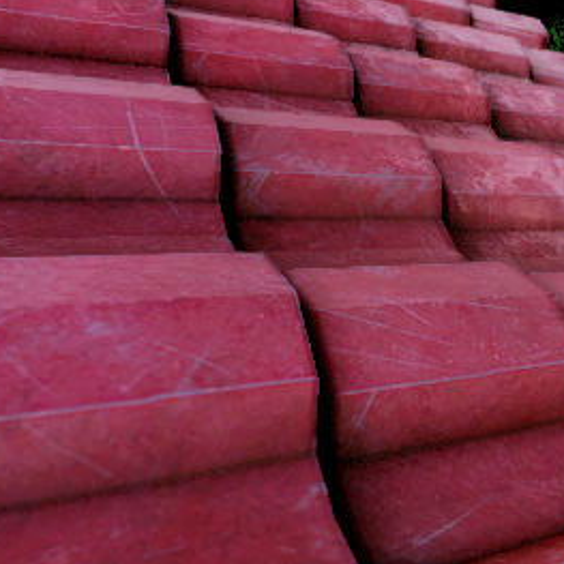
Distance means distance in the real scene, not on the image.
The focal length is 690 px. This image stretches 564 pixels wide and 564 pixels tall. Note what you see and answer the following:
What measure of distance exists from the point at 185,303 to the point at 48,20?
0.98 meters

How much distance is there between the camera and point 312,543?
791 mm

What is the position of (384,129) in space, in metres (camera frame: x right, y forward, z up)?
(0.24, 1.54, 0.35)

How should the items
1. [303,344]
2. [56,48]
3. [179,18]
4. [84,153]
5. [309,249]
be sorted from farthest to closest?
[179,18] → [56,48] → [309,249] → [84,153] → [303,344]

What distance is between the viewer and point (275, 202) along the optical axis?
4.36ft

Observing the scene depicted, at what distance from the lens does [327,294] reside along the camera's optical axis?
104 cm

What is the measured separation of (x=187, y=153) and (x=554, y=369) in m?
0.73

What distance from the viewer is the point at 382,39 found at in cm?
237

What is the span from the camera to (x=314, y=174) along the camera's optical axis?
1.36m

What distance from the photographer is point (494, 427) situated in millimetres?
994

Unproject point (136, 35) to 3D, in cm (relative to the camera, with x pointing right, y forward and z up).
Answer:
(-32, 164, 57)

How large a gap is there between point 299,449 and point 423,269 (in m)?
0.44

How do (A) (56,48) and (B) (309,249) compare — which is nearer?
(B) (309,249)

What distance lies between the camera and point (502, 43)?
2.63 meters

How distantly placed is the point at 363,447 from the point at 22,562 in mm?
400

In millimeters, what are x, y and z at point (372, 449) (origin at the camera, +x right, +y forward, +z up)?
(128, 927, -222)

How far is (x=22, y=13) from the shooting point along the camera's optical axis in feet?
5.15

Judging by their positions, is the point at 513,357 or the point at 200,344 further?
the point at 513,357

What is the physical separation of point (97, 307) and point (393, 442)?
416mm

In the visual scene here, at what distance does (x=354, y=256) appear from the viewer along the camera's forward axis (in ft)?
4.25

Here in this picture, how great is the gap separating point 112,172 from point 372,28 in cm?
147

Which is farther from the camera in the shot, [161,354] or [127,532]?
[161,354]

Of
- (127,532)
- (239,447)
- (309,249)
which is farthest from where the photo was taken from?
(309,249)
